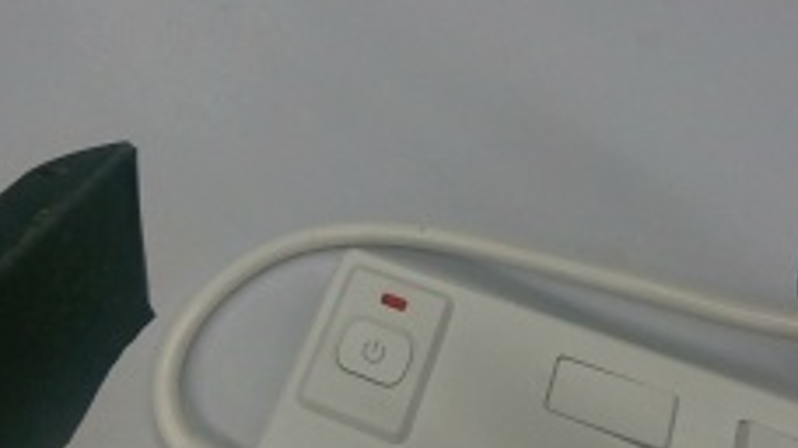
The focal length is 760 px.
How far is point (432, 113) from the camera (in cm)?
25.5
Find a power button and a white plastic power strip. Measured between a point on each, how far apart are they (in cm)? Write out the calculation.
Power button: at (372, 355), depth ≈ 18.9 cm
White plastic power strip: at (488, 428), depth ≈ 18.0 cm
Offset in the image plane ≈ 3.1 cm
Depth offset = 18.9 - 18.0 = 0.9 cm
Distance = sqrt(offset in the image plane^2 + depth offset^2) = sqrt(3.1^2 + 0.9^2) = 3.2 cm
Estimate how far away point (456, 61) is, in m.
0.265
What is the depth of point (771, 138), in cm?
24.4
